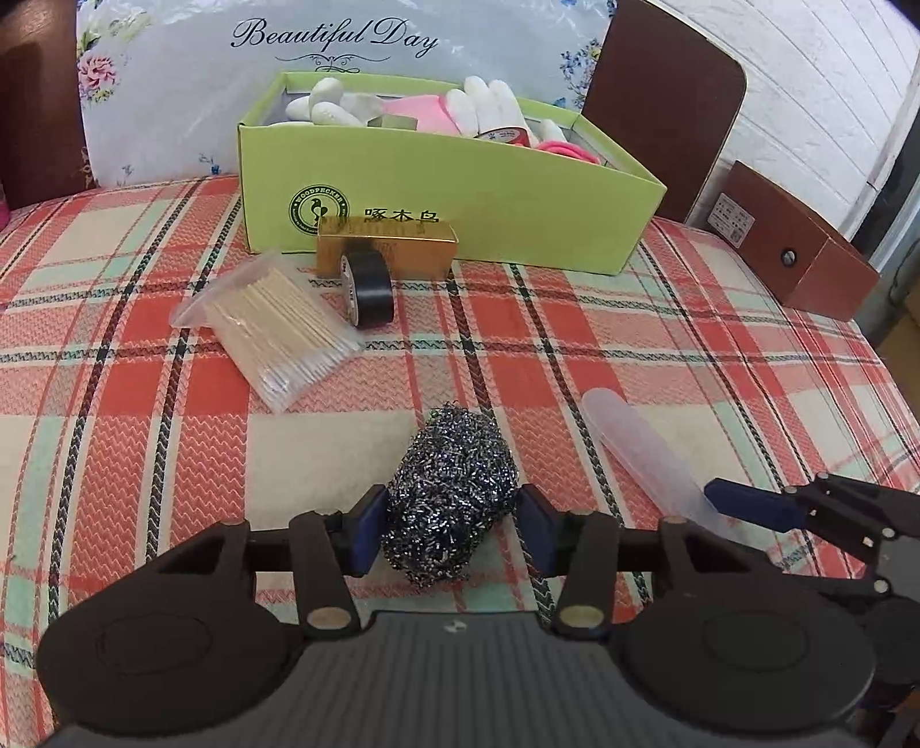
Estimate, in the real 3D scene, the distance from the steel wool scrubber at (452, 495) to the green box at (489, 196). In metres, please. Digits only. 0.186
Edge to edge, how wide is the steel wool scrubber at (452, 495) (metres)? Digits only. 0.038
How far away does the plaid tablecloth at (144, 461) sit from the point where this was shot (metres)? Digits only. 0.148
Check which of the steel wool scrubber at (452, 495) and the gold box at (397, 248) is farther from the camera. gold box
